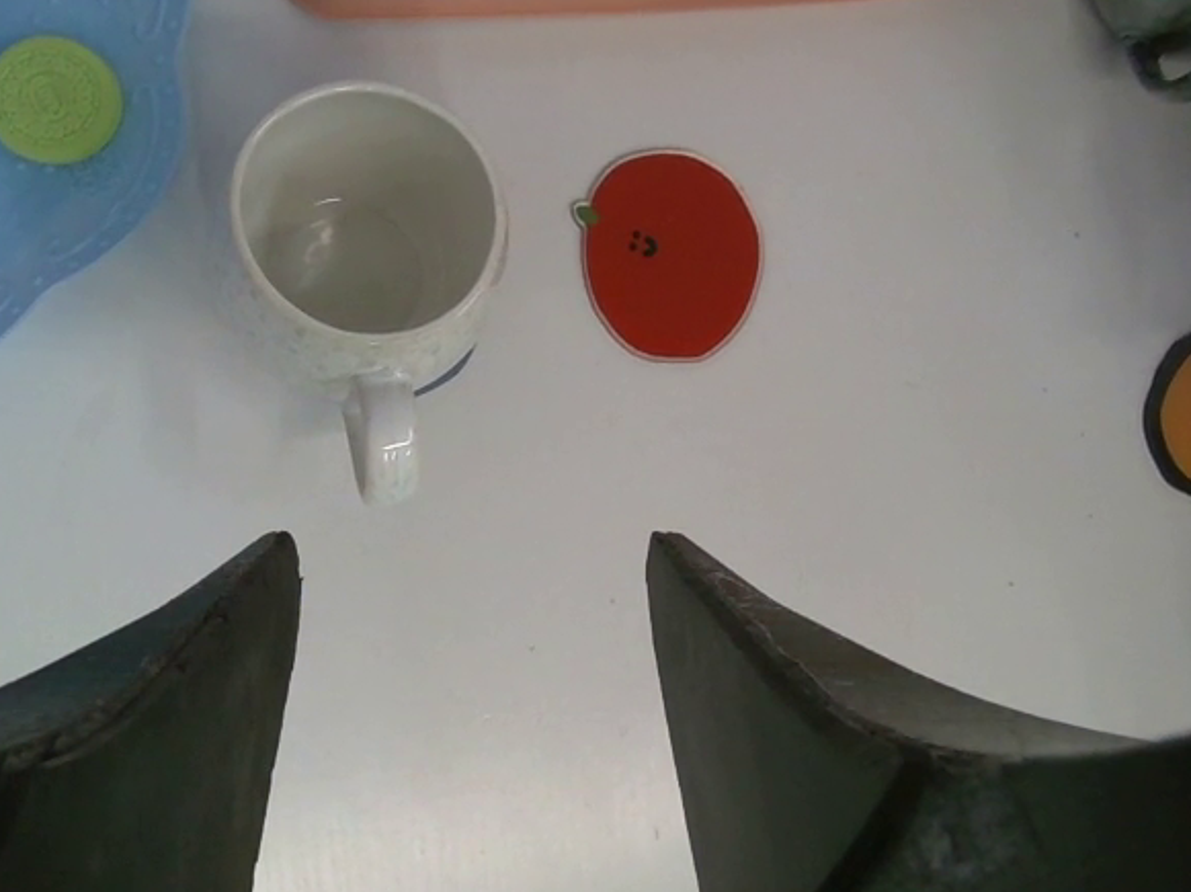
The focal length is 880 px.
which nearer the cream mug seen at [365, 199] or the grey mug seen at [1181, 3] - The cream mug.
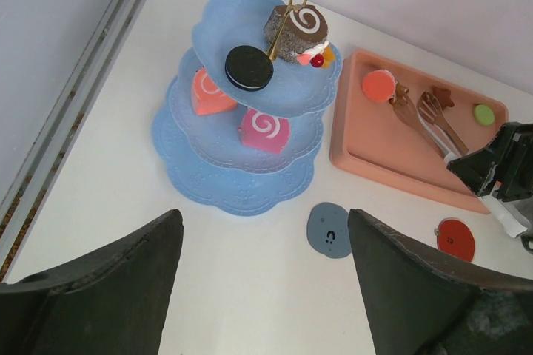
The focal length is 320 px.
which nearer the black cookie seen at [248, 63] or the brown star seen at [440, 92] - The black cookie.
